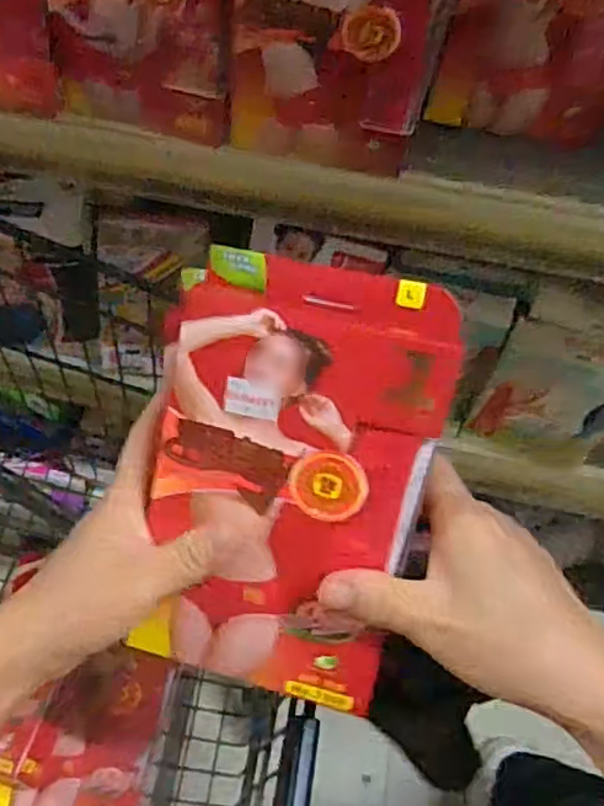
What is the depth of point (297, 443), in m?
0.302
